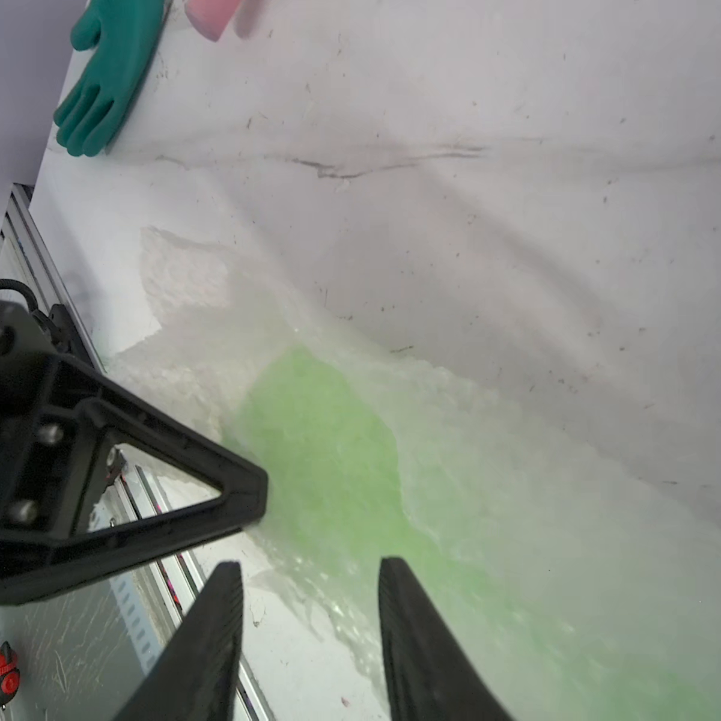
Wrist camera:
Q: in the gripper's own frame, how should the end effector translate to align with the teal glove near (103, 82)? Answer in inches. 7.2 inches left and 5.1 inches up
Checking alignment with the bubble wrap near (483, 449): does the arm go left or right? right
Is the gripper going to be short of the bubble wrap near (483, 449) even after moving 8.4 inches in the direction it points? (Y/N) N
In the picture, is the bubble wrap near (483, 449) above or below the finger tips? above
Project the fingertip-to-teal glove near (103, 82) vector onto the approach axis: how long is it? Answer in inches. 14.2 inches
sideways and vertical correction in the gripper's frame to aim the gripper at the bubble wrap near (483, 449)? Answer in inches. 3.2 inches right and 1.3 inches down
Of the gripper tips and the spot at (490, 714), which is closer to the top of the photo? the gripper tips
